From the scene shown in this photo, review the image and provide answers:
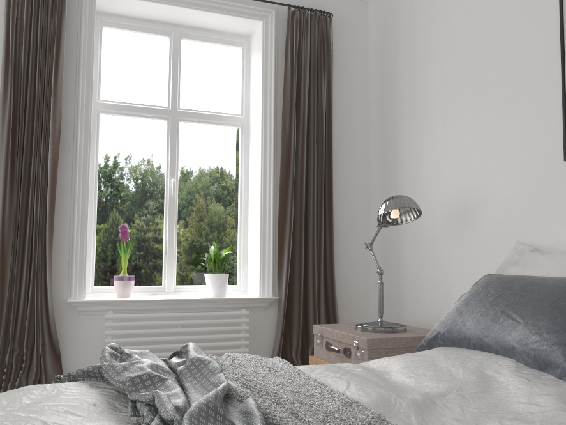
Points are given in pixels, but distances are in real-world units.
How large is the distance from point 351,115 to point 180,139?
4.13 ft

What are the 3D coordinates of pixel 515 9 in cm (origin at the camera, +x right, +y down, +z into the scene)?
(117, -102, 283)

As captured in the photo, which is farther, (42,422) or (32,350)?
(32,350)

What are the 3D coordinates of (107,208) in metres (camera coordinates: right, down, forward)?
(-1.19, -0.03, 3.87)

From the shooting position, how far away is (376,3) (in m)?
4.19

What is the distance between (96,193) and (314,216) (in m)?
1.48

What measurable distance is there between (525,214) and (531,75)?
26.3 inches

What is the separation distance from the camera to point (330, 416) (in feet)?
4.04

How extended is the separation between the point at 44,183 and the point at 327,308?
197 cm

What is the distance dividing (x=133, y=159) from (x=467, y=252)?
230cm

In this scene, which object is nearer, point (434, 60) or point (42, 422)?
point (42, 422)

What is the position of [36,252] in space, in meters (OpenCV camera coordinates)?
(-1.42, 0.23, 3.30)

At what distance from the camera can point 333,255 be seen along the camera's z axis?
3916 millimetres

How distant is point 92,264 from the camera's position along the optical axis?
3792mm

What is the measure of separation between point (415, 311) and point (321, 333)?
743 mm

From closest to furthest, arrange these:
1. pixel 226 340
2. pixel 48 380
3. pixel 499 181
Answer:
1. pixel 499 181
2. pixel 48 380
3. pixel 226 340

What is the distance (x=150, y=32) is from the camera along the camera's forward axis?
405cm

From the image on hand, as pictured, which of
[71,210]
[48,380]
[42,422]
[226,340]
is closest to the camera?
[42,422]

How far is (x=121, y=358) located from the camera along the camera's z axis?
1.80 metres

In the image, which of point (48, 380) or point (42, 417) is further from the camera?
point (48, 380)

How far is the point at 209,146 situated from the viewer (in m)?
4.15

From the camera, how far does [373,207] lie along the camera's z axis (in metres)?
4.10

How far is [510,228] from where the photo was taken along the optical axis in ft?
9.16
